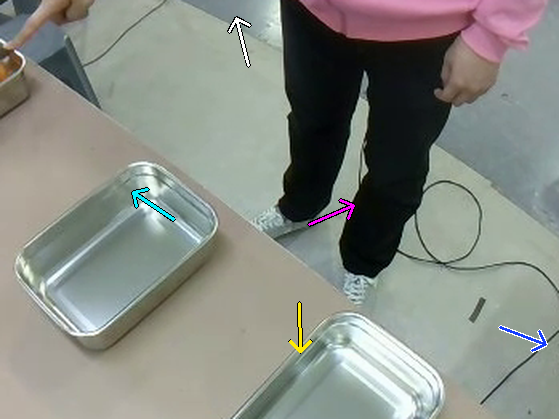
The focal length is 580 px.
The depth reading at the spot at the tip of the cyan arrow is 0.595 m.
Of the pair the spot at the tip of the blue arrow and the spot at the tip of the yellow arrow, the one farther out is the spot at the tip of the blue arrow.
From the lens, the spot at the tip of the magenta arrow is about 1.355 m away.
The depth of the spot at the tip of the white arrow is 2.261 m.
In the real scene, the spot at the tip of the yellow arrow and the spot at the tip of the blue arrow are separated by 1.251 m, point to point.
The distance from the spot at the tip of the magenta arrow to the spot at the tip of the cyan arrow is 0.826 m.
